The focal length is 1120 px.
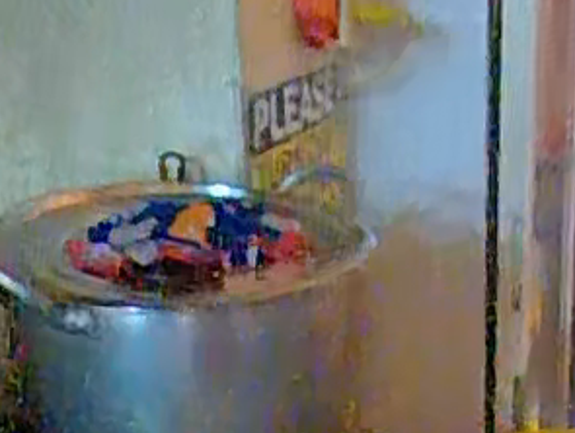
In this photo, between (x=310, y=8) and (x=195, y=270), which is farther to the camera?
(x=310, y=8)

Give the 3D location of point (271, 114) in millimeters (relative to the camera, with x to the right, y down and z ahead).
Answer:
(-16, -103, 1141)

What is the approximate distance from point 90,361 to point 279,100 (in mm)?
405

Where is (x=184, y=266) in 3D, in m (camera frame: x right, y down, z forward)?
(-0.077, 0.037, 0.830)

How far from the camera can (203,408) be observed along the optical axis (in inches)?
35.36

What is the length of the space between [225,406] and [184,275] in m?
0.130

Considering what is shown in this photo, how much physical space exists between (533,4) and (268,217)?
357 mm

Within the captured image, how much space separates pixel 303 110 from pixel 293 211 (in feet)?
0.817

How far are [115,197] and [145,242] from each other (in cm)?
11.3

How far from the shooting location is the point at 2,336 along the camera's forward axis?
2.673 feet

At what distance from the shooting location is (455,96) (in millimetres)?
1199

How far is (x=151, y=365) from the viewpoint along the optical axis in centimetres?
83.9

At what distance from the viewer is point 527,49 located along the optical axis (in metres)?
1.145

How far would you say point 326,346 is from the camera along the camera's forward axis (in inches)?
37.47

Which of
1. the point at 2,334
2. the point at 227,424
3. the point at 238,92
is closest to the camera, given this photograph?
the point at 2,334

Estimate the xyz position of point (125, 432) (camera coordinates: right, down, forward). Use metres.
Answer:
(-0.130, 0.174, 0.889)

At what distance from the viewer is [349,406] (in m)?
1.007

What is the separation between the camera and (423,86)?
1.140 metres

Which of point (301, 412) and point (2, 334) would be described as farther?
point (301, 412)

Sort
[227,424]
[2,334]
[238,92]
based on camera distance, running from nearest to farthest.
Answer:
[2,334]
[227,424]
[238,92]

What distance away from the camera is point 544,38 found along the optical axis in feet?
3.963

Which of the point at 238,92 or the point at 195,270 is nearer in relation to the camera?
the point at 195,270

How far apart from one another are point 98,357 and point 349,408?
0.908 feet
